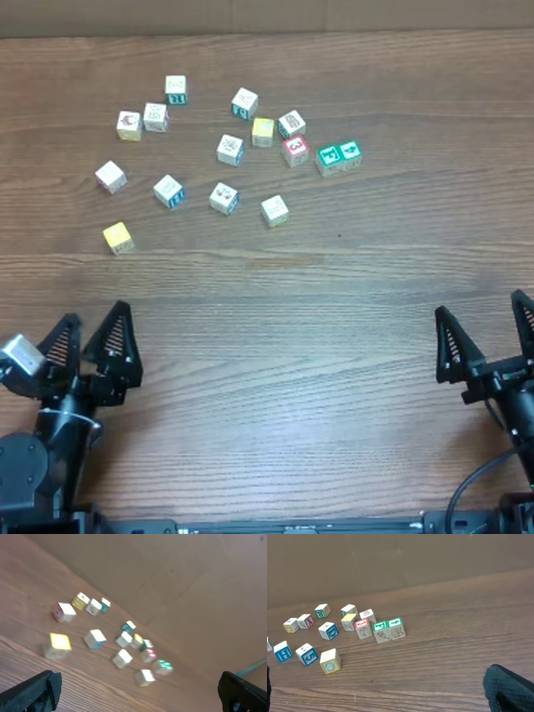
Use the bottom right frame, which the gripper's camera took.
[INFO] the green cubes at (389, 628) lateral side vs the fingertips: right
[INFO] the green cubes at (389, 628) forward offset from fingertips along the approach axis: 11.5 inches
